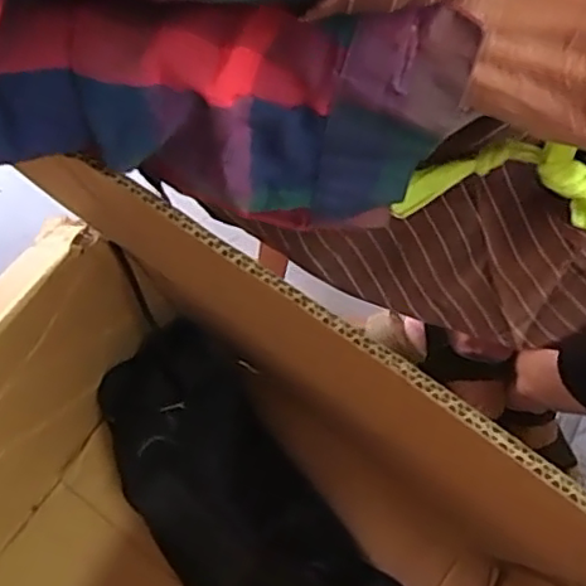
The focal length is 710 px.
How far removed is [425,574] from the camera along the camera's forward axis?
66.0 cm

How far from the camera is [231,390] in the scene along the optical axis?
0.647 meters

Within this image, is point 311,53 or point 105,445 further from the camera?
point 105,445

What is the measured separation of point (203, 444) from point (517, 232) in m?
0.369

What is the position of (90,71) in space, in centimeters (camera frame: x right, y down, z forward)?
(-6.6, -7.2, 23.3)

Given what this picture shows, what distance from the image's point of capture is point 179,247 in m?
0.546

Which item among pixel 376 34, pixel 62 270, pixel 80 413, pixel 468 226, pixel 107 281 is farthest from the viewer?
pixel 80 413

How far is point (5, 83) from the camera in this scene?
0.238 m

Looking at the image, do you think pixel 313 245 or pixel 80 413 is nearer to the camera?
pixel 313 245

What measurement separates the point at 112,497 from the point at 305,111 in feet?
1.857

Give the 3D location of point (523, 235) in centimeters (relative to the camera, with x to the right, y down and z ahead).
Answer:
(12.0, -3.0, 36.8)

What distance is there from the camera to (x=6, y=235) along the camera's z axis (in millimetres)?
1105

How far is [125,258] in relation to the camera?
22.74 inches

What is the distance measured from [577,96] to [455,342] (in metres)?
0.539

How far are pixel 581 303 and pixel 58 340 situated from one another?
40.9cm

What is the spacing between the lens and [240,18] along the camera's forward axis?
21.9 centimetres

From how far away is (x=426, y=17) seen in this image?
0.209 meters

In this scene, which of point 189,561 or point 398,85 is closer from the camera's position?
point 398,85

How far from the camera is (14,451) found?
0.627 meters

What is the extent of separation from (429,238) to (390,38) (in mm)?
179

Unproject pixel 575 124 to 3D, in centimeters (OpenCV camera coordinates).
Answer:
(8.8, -5.2, 21.9)

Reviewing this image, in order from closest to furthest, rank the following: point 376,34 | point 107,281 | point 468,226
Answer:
point 376,34
point 468,226
point 107,281
